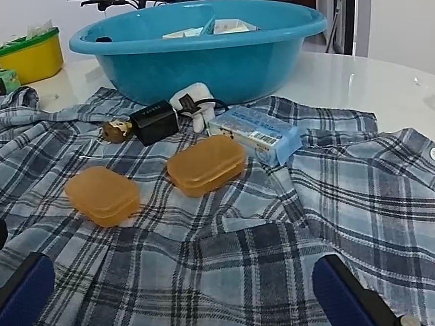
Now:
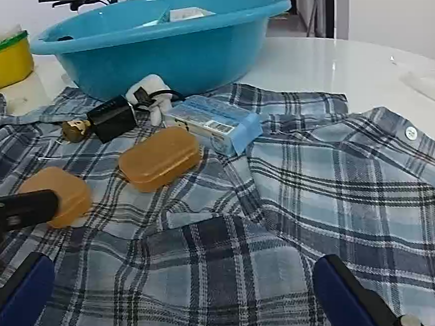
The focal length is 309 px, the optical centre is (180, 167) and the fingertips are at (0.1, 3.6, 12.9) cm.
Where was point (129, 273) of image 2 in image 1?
[185, 273]
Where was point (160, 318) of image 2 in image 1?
[220, 316]
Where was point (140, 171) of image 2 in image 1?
[190, 176]
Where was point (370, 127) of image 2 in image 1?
[399, 146]
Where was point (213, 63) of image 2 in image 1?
[253, 75]
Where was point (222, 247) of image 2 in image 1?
[274, 251]
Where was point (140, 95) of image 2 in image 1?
[186, 101]
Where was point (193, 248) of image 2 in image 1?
[247, 252]
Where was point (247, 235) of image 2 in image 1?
[297, 240]
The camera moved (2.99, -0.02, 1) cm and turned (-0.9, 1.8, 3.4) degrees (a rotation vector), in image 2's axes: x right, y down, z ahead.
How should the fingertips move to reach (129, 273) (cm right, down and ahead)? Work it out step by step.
Same point in image 1: (185, 273)
Lens distortion: too large to triangulate
Estimated depth ≈ 16.7 cm
Right of the camera ≈ -2.9 cm
Down from the camera ≈ 6.1 cm
Offset = (right, down, depth) − fingertips = (-2.9, 6.1, 16.7) − (0.1, 3.6, 12.9) = (-3.0, 2.5, 3.8) cm
Between the fingers? no
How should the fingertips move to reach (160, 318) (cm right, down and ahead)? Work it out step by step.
Same point in image 1: (220, 316)
Lens distortion: too large to triangulate
Estimated depth ≈ 13.5 cm
Right of the camera ≈ -1.0 cm
Down from the camera ≈ 7.3 cm
Offset = (right, down, depth) − fingertips = (-1.0, 7.3, 13.5) − (0.1, 3.6, 12.9) = (-1.1, 3.7, 0.6) cm
Between the fingers? no
